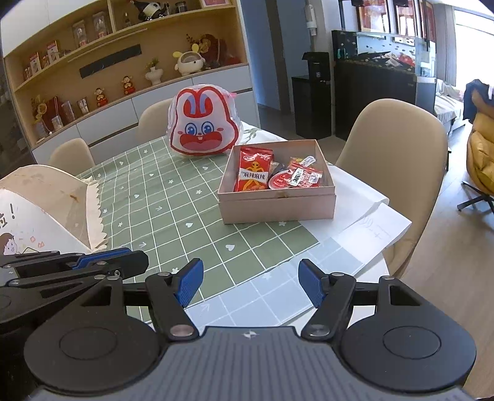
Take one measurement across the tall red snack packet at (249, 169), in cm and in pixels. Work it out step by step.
True size ≈ 6.0 cm
Edges: (238, 168), (269, 173)
Size in pixels = √((269 - 238)² + (173 - 168)²) = 31 px
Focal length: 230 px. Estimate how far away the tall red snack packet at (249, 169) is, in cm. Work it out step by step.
Distance from the camera = focal length · true size / size in pixels = 230 · 6.0 / 31 = 44.5 cm
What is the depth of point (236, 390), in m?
0.04
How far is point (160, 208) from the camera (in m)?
0.50
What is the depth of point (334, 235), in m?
0.37
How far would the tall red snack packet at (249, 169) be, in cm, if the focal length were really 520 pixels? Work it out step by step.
Distance from the camera = focal length · true size / size in pixels = 520 · 6.0 / 31 = 100.6 cm
